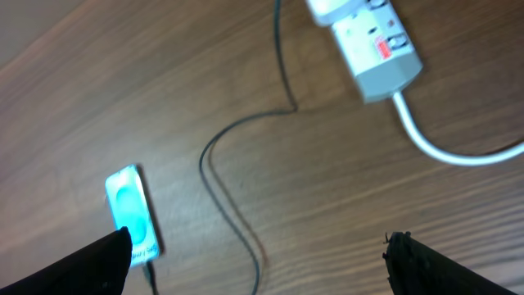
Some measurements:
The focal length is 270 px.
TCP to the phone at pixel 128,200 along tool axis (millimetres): 265
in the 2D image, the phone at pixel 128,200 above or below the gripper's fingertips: above
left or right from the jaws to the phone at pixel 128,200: left
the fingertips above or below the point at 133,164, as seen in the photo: below
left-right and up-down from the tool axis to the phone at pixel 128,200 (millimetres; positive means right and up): [-205, -174]
